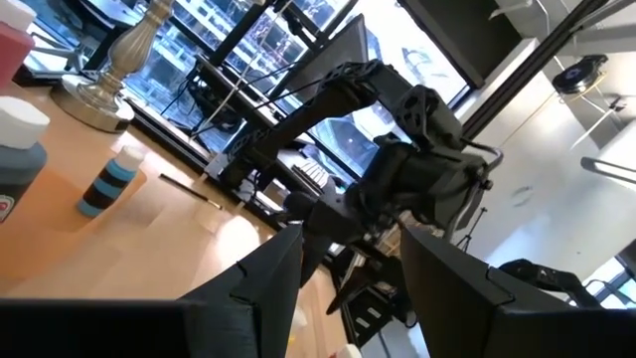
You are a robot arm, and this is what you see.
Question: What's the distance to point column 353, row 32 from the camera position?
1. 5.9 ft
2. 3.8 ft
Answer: 2.

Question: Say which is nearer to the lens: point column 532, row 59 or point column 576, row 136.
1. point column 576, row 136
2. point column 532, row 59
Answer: 2.

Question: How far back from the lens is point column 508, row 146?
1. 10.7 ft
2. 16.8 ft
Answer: 1.

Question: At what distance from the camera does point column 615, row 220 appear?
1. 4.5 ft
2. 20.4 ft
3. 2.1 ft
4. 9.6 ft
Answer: 4.

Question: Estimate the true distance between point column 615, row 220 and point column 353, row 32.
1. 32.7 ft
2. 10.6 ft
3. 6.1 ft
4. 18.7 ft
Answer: 2.

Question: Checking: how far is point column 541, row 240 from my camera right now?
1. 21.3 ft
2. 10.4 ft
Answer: 2.

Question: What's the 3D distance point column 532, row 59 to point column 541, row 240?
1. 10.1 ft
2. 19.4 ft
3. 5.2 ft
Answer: 1.

